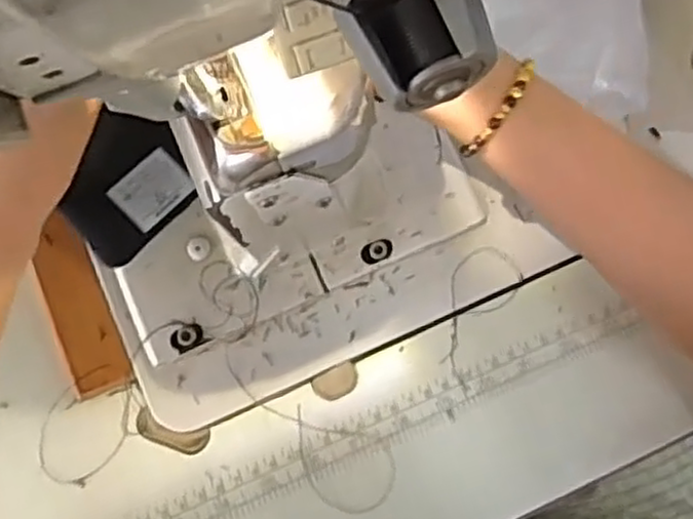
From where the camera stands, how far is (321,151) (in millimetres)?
265

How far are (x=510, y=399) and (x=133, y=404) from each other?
0.202 metres

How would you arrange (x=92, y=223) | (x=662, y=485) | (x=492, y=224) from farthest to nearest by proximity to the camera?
(x=662, y=485), (x=492, y=224), (x=92, y=223)

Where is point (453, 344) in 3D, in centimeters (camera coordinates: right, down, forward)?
(6.0, 4.7, 39.9)

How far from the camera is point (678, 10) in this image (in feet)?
1.299

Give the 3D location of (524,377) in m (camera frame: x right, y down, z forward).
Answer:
(0.097, 0.064, 0.388)

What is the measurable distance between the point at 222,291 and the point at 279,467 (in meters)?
0.098

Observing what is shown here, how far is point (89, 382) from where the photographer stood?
1.340 feet

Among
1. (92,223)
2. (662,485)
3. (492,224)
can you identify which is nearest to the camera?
(92,223)

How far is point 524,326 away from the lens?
1.301 feet

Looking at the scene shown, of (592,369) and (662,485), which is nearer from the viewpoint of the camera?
(592,369)

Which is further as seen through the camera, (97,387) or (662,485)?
(662,485)

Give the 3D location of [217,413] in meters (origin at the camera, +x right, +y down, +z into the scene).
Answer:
(-0.068, 0.083, 0.403)

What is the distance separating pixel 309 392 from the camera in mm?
402

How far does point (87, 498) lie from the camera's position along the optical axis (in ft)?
1.306

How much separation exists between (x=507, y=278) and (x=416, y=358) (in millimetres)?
69

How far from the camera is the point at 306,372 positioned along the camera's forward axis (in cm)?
40.4

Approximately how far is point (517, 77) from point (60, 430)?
0.301 metres

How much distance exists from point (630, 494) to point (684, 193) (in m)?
0.300

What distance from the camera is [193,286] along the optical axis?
0.406 meters

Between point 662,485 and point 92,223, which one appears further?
point 662,485

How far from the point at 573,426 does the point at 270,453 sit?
161 millimetres

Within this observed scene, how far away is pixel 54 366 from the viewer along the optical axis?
41.6 cm
